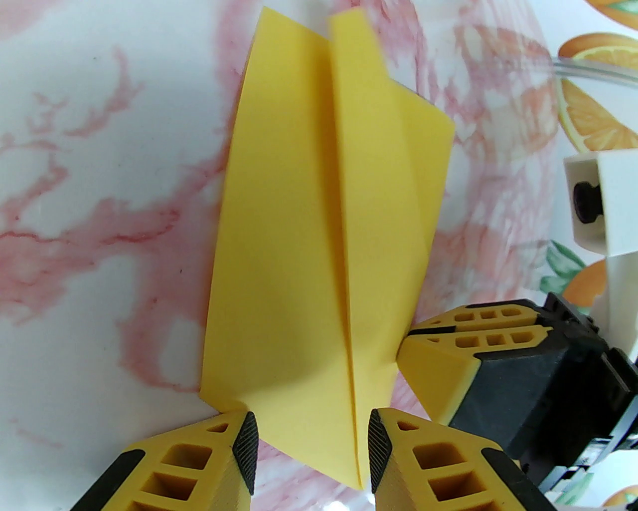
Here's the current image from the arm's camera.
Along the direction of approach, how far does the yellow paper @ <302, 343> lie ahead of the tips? 1.5 cm or so.
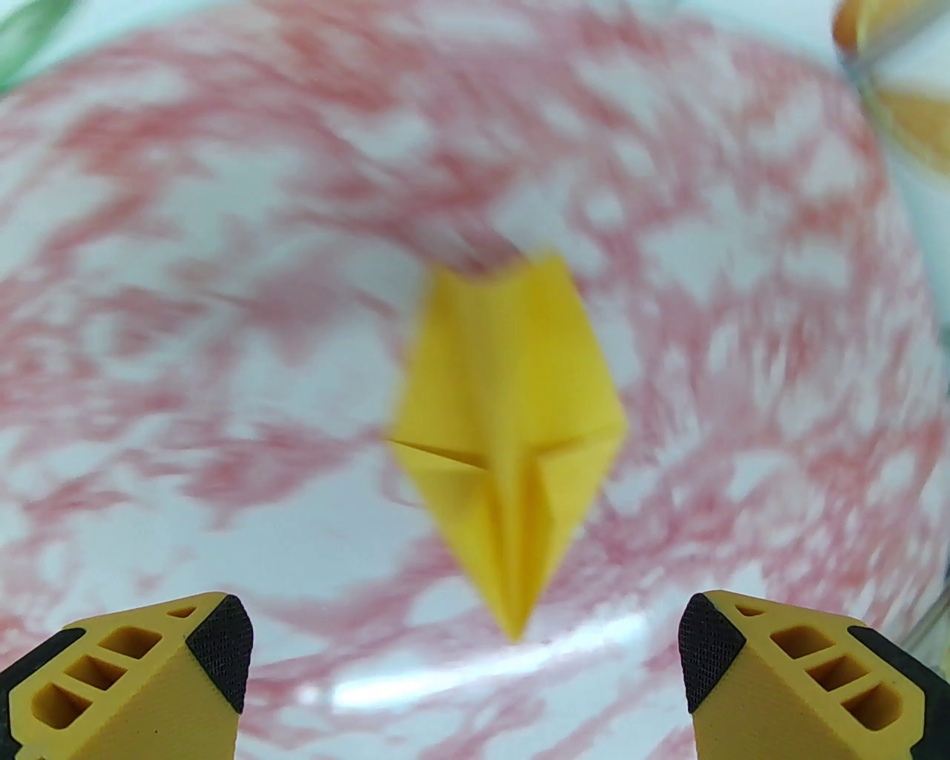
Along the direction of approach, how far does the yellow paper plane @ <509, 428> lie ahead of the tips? 16.5 cm or so.
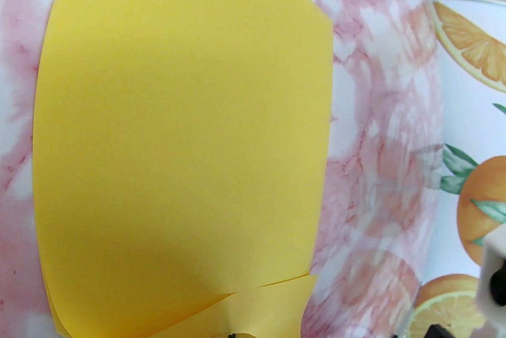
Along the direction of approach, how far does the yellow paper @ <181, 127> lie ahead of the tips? 0.7 cm or so.
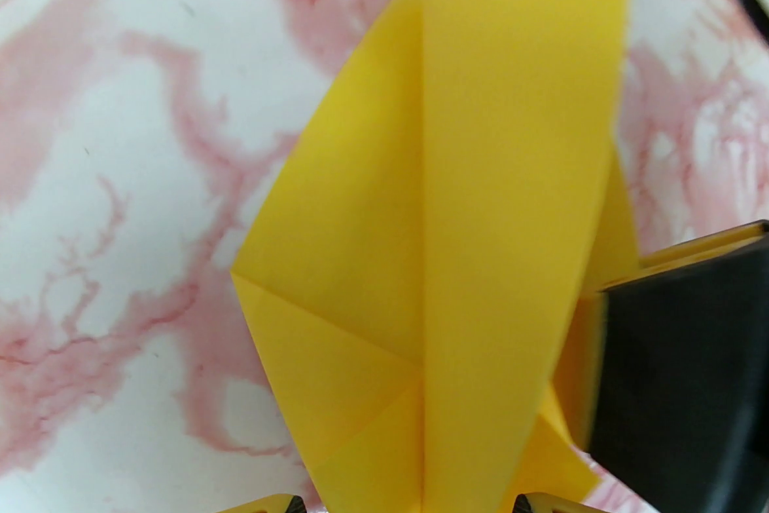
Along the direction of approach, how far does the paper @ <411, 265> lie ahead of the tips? 4.0 cm or so.
